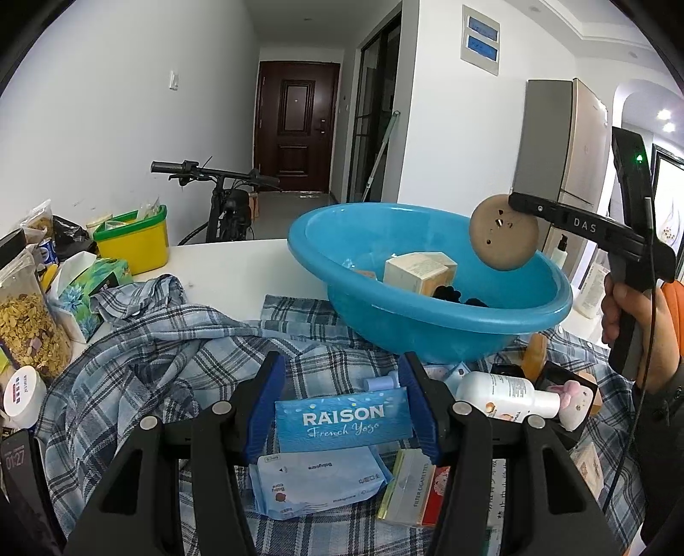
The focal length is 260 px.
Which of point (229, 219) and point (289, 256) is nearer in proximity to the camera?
point (289, 256)

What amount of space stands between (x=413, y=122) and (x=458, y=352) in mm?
1520

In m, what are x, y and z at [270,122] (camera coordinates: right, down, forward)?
(-1.049, -2.488, 3.233)

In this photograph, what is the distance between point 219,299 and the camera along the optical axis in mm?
318

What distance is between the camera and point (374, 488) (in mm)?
125

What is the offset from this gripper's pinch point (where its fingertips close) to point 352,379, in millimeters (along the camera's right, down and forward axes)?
(10, 45, 93)

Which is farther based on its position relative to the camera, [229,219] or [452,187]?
[452,187]

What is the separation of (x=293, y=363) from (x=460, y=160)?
1705 millimetres

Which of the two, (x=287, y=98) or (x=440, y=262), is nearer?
(x=440, y=262)

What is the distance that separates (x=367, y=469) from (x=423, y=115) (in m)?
1.666

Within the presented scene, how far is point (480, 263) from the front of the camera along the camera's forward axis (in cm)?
38.5

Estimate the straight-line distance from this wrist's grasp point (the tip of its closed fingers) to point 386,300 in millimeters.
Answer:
54

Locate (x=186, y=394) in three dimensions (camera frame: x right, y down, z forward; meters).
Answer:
(-0.118, 0.080, 0.164)

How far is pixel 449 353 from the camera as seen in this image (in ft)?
0.693

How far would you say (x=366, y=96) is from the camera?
2280mm

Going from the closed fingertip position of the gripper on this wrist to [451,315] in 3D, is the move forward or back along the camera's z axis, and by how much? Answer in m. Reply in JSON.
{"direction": "forward", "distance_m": 0.022}

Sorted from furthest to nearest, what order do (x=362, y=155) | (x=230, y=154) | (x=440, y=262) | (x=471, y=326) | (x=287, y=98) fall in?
(x=287, y=98) → (x=362, y=155) → (x=230, y=154) → (x=440, y=262) → (x=471, y=326)

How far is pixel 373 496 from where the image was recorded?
0.132 meters

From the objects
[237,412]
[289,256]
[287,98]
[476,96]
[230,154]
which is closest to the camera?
[237,412]

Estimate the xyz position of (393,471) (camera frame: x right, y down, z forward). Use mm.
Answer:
(34, 120, 140)

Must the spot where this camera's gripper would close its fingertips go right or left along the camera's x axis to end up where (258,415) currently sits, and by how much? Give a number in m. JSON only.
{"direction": "left", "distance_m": 0.028}

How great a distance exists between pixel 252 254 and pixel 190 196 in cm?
122.0

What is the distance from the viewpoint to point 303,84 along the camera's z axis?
2988mm

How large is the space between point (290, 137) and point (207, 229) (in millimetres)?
3359

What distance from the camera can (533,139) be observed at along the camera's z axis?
124.1 cm

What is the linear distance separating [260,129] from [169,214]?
3.029 metres

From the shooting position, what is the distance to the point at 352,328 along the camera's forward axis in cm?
26.4
